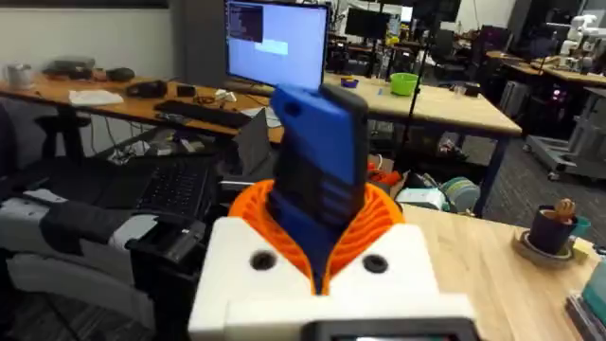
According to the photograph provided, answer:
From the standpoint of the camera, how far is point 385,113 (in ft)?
7.076

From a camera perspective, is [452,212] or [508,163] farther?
[508,163]

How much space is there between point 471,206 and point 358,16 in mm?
4790

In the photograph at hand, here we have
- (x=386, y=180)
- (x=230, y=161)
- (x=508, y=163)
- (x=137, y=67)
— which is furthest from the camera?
(x=508, y=163)

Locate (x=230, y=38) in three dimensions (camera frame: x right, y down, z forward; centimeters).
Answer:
(-37.9, -63.3, 172.0)

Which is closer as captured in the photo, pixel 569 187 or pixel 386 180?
pixel 386 180

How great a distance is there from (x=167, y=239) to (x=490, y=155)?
3661 mm

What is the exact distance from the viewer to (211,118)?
1559 millimetres

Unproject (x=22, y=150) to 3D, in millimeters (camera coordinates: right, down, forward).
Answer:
(-1418, -78, 1723)

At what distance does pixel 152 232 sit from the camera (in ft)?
1.261

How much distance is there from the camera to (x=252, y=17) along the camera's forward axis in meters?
1.591

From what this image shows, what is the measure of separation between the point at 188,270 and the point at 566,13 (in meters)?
7.400

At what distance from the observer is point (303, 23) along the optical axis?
143.7 cm

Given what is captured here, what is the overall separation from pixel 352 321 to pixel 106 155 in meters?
2.954

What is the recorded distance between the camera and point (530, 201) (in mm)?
2869

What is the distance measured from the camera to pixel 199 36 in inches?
126.19

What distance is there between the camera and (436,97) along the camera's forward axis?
260.0 centimetres

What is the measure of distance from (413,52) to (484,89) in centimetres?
263.8

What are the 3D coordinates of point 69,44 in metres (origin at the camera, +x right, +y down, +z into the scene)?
(-1.483, -0.762, 2.162)

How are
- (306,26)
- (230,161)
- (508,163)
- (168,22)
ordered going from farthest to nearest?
1. (508,163)
2. (168,22)
3. (306,26)
4. (230,161)

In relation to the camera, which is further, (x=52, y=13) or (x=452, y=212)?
(x=52, y=13)

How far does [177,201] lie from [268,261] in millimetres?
708

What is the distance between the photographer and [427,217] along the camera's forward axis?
846mm
